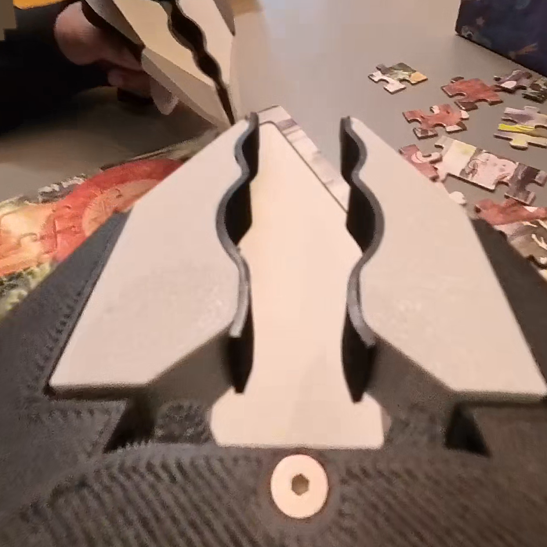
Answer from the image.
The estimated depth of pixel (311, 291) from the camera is 0.236m.
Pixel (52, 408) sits 0.069m from the camera.
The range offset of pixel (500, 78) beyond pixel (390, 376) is 0.239m.
